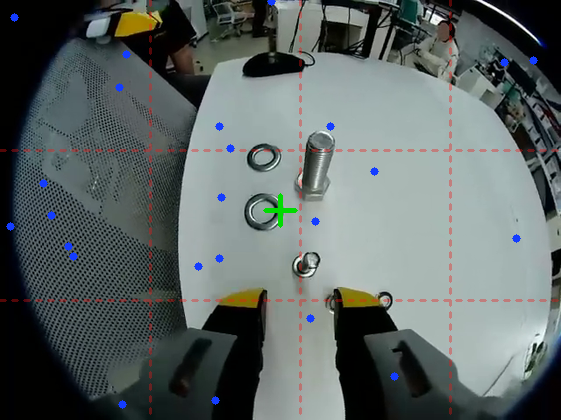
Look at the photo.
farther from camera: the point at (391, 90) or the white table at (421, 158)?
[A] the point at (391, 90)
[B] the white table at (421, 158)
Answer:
A
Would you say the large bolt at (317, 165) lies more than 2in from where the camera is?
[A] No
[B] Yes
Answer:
B
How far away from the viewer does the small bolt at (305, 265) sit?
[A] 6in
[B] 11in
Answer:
A
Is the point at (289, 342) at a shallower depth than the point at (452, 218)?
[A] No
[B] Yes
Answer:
B
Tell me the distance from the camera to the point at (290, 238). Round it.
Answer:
6in.
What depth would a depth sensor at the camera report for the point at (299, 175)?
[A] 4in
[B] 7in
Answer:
B
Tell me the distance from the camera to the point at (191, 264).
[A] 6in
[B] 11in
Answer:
A
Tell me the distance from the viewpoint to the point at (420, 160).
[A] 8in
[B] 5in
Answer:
A
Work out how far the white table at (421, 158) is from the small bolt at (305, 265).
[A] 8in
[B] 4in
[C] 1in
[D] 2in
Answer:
A
